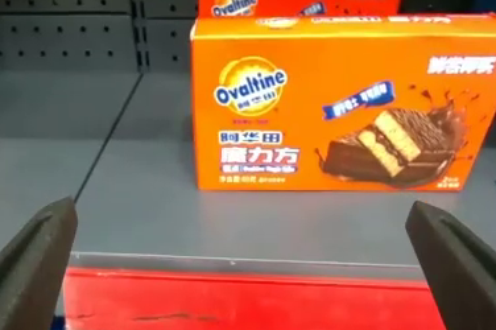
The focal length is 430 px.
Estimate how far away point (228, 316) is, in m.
0.244
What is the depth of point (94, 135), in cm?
36.7
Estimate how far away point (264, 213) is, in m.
0.278
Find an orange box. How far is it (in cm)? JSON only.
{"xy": [346, 102], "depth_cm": 25.5}
